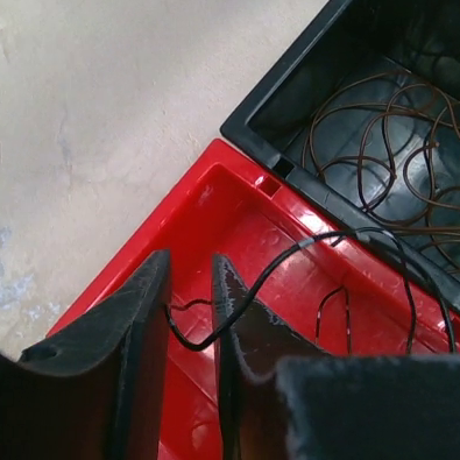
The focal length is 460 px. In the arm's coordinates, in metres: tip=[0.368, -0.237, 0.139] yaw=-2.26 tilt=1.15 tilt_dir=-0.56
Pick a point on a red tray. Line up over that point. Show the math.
Red tray: at (226, 207)
Where the gripper would land: (252, 288)
Offset right in the image: about -0.006 m
Offset up in the image: about 0.039 m
Image right, in the arm's axes = (cos(yaw), sin(yaw)) = (cos(-2.26), sin(-2.26)) = (-0.636, -0.772)
Image up, in the arm's axes = (-sin(yaw), cos(yaw)) = (0.772, -0.636)
Move = offset right * image right + offset up * image up = -0.006 * (-0.636, -0.772) + 0.039 * (0.772, -0.636) = (0.034, -0.020) m
Target = tip + move = (0.368, -0.237) + (0.034, -0.020) = (0.402, -0.257) m
Length of the move = sqrt(0.034^2 + (-0.020)^2) = 0.039 m
Lined up already (within 0.02 m)? 0.039 >= 0.02, so no
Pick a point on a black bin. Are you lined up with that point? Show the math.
Black bin: at (412, 39)
Where the gripper would land: (252, 288)
Offset right in the image: about 0.095 m
Offset up in the image: about 0.126 m
Image right, in the arm's axes = (cos(yaw), sin(yaw)) = (cos(-2.26), sin(-2.26)) = (-0.636, -0.772)
Image up, in the arm's axes = (-sin(yaw), cos(yaw)) = (0.772, -0.636)
Move = offset right * image right + offset up * image up = 0.095 * (-0.636, -0.772) + 0.126 * (0.772, -0.636) = (0.037, -0.153) m
Target = tip + move = (0.368, -0.237) + (0.037, -0.153) = (0.405, -0.390) m
Length of the move = sqrt(0.037^2 + (-0.153)^2) = 0.157 m
Lined up (within 0.02 m)? 0.157 >= 0.02, so no
